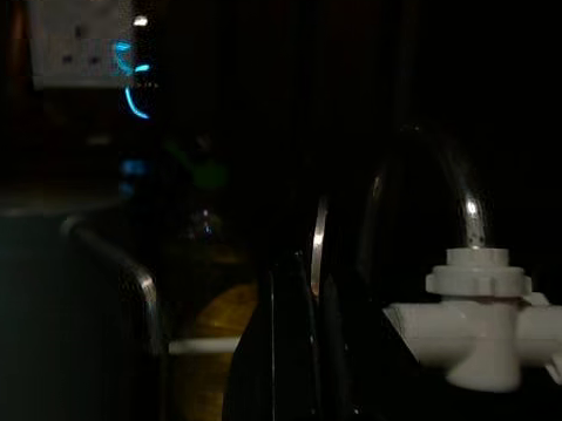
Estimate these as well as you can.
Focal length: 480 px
In camera coordinates, the spot at (299, 273) has a depth of 93 mm.
The camera is separated from the spot at (245, 338) by 79 mm.
Measured in 3D, the distance from the spot at (299, 273) to the spot at (22, 299) is 190 mm.
The camera is separated from the spot at (42, 222) by 223 mm.
The depth of the spot at (38, 266) is 227 mm.
Between the spot at (24, 386) and the spot at (237, 392), the one more in the foreground is the spot at (237, 392).
The z-distance from the camera to the spot at (22, 299) is 229 mm.
Measured point to point, the spot at (42, 222) and the spot at (24, 386) are 89 mm apart.
